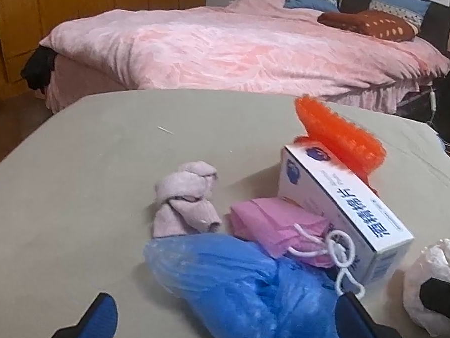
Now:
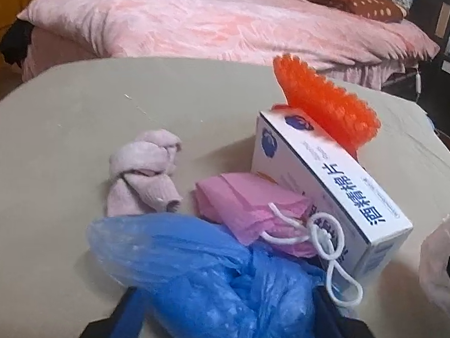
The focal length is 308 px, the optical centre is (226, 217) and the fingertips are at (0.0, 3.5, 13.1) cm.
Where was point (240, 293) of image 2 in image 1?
[266, 299]
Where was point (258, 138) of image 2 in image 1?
[283, 168]
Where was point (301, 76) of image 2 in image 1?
[319, 114]
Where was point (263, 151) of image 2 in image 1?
[288, 179]
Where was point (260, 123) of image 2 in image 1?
[284, 155]
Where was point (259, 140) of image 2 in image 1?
[284, 169]
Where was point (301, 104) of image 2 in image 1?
[319, 137]
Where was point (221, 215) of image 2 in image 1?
[254, 234]
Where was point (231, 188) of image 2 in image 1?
[262, 211]
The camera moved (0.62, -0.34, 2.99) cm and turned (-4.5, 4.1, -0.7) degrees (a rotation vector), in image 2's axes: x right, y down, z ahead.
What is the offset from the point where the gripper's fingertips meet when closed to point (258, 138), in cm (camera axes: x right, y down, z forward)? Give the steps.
Same point in image 1: (283, 168)
Lens distortion: small
Without the rotation = (283, 168) rotated by (4.5, -4.1, 0.7) degrees = (262, 144)
Disparity in y = 144 - 138 = 6 px, too small to triangulate
Estimated depth ≈ 17.8 cm
Right of the camera = (x - centre x) * depth / focal length = (258 - 226) * 17.8 / 308 = 1.8 cm
Down from the camera = (y - centre y) * depth / focal length = (138 - 217) * 17.8 / 308 = -4.6 cm
Offset = (right, down, depth) - fingertips = (1.8, -4.6, 17.8) - (0.0, 3.5, 13.1) = (1.8, -8.1, 4.7) cm
Between the fingers? no
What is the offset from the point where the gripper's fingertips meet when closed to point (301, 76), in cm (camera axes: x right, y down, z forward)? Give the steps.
Same point in image 1: (319, 114)
Lens distortion: too large to triangulate
Estimated depth ≈ 14.8 cm
Right of the camera ≈ 4.0 cm
Down from the camera ≈ -7.5 cm
Offset = (right, down, depth) - fingertips = (4.0, -7.5, 14.8) - (0.0, 3.5, 13.1) = (4.0, -11.0, 1.7) cm
Between the fingers? no
